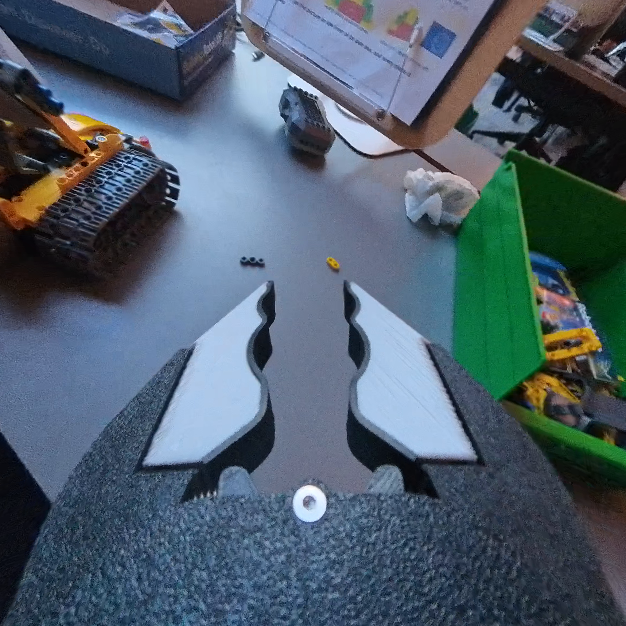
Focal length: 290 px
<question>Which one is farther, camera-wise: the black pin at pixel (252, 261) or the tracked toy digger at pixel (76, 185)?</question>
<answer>The black pin</answer>
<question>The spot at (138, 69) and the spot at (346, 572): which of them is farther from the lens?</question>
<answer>The spot at (138, 69)</answer>
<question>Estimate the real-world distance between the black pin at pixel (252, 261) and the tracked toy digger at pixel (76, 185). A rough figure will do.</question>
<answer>14 centimetres</answer>
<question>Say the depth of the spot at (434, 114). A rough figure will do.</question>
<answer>35 centimetres</answer>
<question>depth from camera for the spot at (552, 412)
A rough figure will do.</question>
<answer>24 centimetres</answer>
